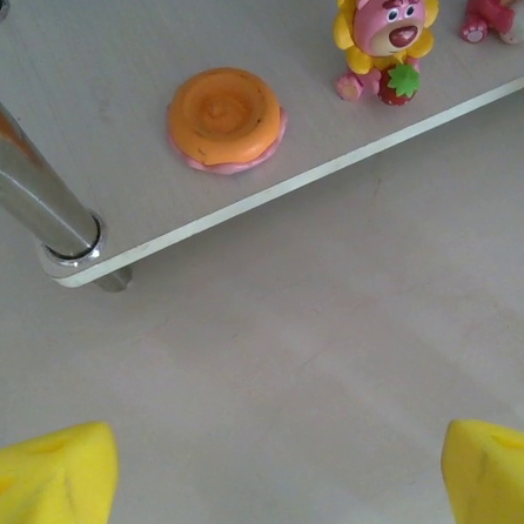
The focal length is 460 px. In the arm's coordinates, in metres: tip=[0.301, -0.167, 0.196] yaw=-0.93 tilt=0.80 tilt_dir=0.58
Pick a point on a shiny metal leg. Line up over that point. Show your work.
Shiny metal leg: at (1, 156)
Where the gripper would land: (262, 441)
Offset right in the image ≈ -0.088 m
Offset up in the image ≈ 0.088 m
Image right, in the arm's axes = (cos(yaw), sin(yaw)) = (cos(-0.93), sin(-0.93)) = (0.598, -0.802)
Image up, in the arm's axes = (-sin(yaw), cos(yaw)) = (0.802, 0.598)
Move = offset right · image right + offset up · image up = -0.088 · (0.598, -0.802) + 0.088 · (0.802, 0.598) = (0.018, 0.123) m
Goal = tip + move = (0.301, -0.167) + (0.018, 0.123) = (0.319, -0.044) m
Distance to move = √(0.018² + 0.123²) = 0.124 m
Lined up to begin with (within 0.02 m)? 0.124 ≥ 0.02, so no
